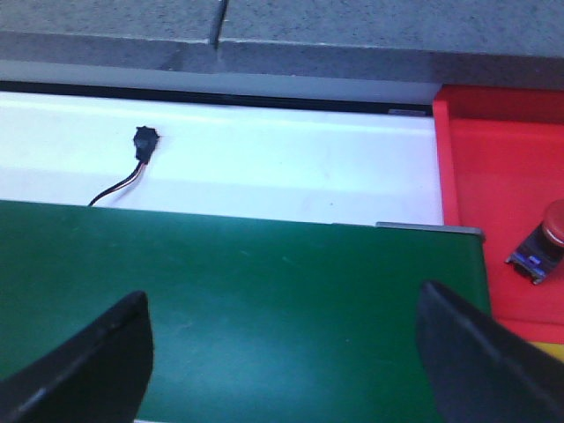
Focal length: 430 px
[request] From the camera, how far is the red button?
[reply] 31.2 centimetres.
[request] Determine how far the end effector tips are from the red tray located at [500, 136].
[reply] 40.8 centimetres.
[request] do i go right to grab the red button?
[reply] Yes.
